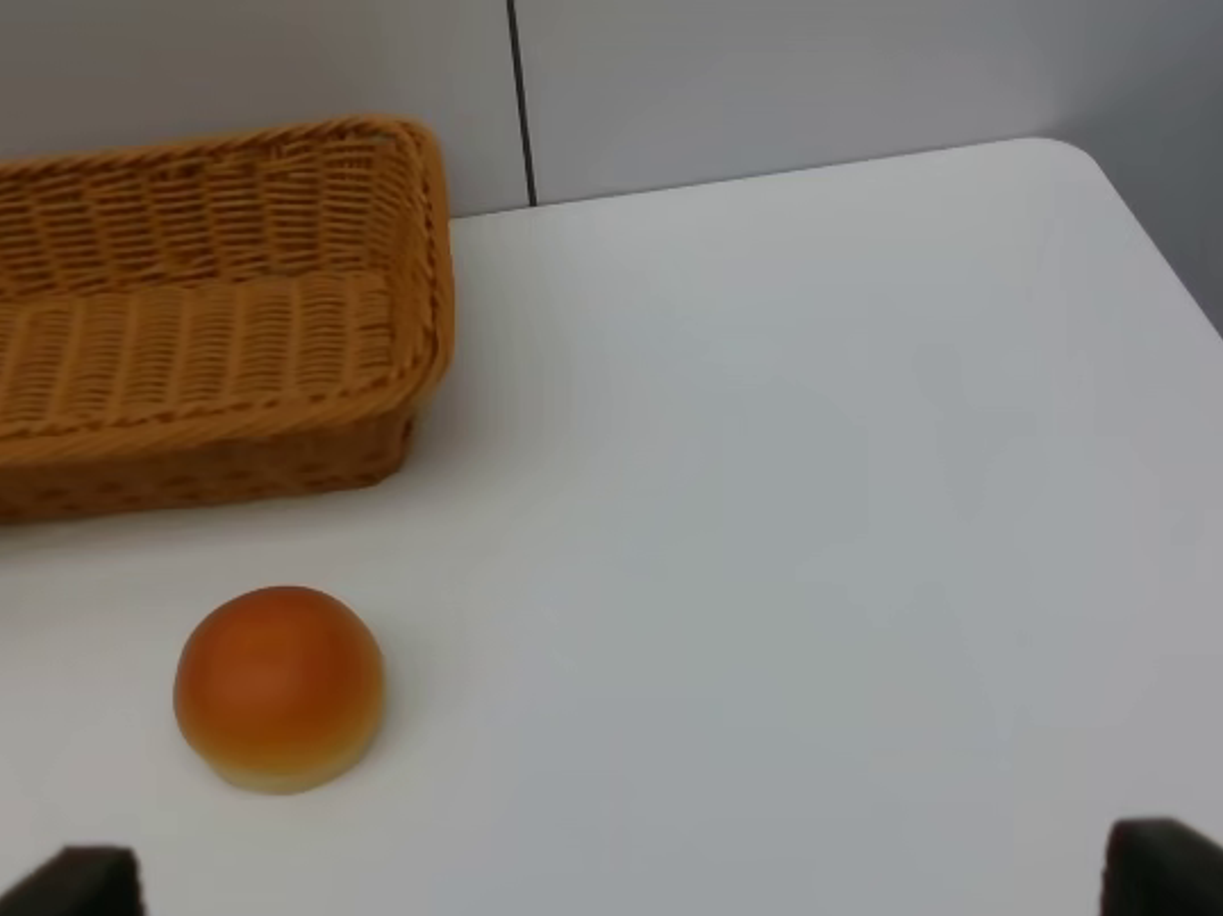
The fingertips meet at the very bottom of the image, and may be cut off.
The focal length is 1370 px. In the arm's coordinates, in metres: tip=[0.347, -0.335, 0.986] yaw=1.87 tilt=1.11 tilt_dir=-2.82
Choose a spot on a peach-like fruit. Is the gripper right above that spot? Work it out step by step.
Peach-like fruit: pixel (278, 687)
Going straight down, the gripper lands: below the image
Error right in the image ≈ -0.106 m
Error up in the image ≈ 0.191 m
Image right, in the arm's axes = (cos(yaw), sin(yaw)) = (cos(1.87), sin(1.87)) = (-0.295, 0.956)
Image up, in the arm's axes = (-sin(yaw), cos(yaw)) = (-0.956, -0.295)
Move = error right · image right + error up · image up = -0.106 · (-0.295, 0.956) + 0.191 · (-0.956, -0.295) = (-0.151, -0.158) m
Goal = tip + move = (0.347, -0.335) + (-0.151, -0.158) = (0.196, -0.493) m
Length of the move = √((-0.151)² + (-0.158)²) = 0.219 m
Lined up (within 0.02 m)? 0.219 ≥ 0.02, so no
